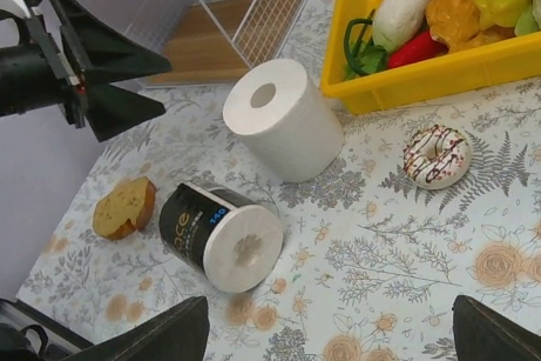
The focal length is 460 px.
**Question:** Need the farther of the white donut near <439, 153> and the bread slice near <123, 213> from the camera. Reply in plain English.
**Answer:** Of the two, the white donut near <439, 153> and the bread slice near <123, 213>, the farther is the bread slice.

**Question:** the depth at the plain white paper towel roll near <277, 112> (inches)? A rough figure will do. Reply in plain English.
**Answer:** The plain white paper towel roll near <277, 112> sits 19 inches from the camera.

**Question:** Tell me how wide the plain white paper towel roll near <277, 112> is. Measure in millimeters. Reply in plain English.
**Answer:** A grasp on the plain white paper towel roll near <277, 112> requires a jaw opening of about 101 millimeters.

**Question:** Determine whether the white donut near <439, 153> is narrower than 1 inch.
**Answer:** no

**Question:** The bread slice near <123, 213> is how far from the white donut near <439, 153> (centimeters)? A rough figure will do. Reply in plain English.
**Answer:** A string stretched from the white donut near <439, 153> to the bread slice near <123, 213> would measure 47 centimeters.

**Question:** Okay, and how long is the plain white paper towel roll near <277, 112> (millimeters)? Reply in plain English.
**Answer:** The physical length of the plain white paper towel roll near <277, 112> comes to roughly 142 millimeters.

